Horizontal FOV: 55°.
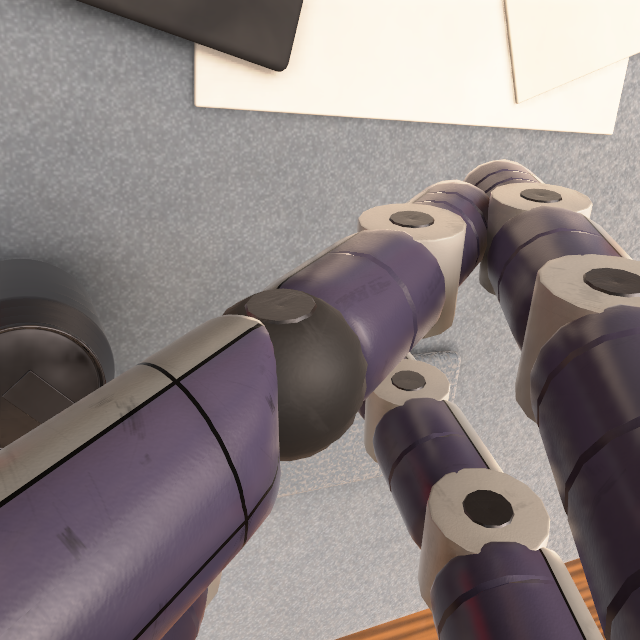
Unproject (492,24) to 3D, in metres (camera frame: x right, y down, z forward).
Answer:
(0.102, -0.174, 0.360)

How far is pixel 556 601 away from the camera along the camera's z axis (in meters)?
0.12

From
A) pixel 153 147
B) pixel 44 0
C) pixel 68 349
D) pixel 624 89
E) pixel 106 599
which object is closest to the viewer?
pixel 106 599

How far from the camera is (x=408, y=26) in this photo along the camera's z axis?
13.27 inches

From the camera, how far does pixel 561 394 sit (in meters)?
0.10

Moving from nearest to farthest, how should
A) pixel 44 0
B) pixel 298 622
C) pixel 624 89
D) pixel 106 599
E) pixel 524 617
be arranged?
pixel 106 599, pixel 524 617, pixel 44 0, pixel 624 89, pixel 298 622

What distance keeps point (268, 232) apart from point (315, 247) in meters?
0.03

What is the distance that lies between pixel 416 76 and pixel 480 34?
4.9 cm

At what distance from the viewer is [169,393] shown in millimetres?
81

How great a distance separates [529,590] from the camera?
123 mm

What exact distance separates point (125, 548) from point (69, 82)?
0.27 m

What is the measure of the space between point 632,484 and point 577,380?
0.91 inches

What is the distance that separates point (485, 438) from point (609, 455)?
417 millimetres

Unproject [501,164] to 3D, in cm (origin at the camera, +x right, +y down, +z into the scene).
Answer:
(5.7, -4.8, 19.0)

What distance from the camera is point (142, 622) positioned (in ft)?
0.22

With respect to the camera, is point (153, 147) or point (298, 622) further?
point (298, 622)

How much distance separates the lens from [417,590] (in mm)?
504

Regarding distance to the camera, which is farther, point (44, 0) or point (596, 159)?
point (596, 159)

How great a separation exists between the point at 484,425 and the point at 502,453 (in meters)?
0.04

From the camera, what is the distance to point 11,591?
0.06 m

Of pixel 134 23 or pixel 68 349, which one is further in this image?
pixel 134 23

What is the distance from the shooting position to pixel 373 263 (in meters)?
0.12

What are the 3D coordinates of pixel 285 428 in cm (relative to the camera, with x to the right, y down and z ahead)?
(-0.6, 1.8, 9.9)
